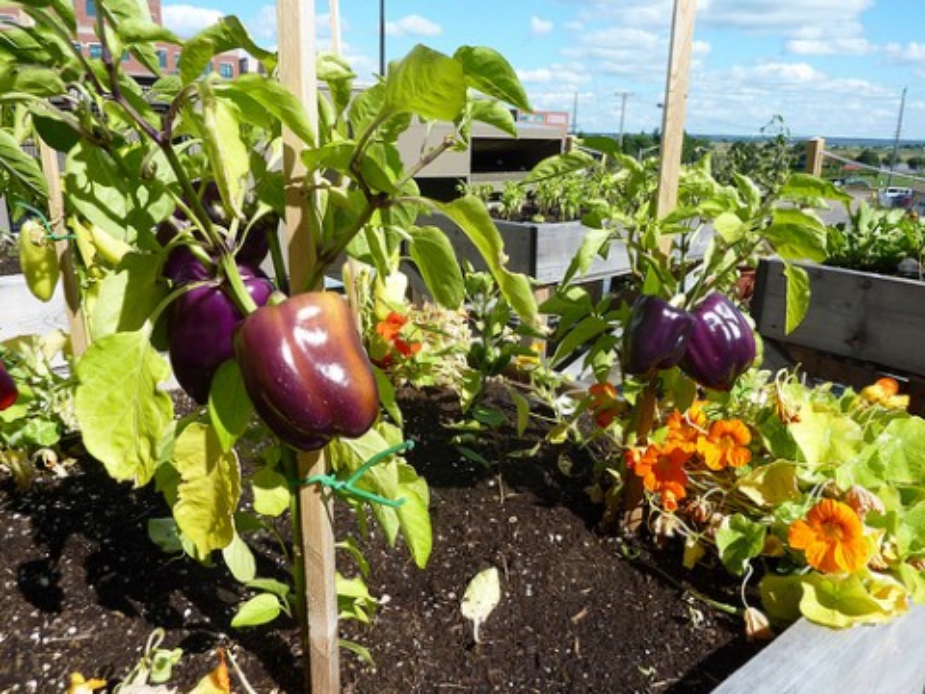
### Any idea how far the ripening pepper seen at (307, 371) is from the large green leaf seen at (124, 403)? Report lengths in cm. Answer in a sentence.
The large green leaf seen at (124, 403) lies at a distance from the ripening pepper seen at (307, 371) of about 12.4 centimetres.

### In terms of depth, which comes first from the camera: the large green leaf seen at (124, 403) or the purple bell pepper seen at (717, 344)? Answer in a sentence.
In the comparison between the large green leaf seen at (124, 403) and the purple bell pepper seen at (717, 344), the closer to the camera is the large green leaf.

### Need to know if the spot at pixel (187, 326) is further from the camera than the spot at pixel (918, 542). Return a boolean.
false

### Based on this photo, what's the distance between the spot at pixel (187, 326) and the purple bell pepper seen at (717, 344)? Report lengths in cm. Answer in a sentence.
The straight-line distance between the spot at pixel (187, 326) and the purple bell pepper seen at (717, 344) is 49.8 centimetres.

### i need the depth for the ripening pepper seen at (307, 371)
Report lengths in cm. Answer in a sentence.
The range from the camera to the ripening pepper seen at (307, 371) is 69.6 centimetres.

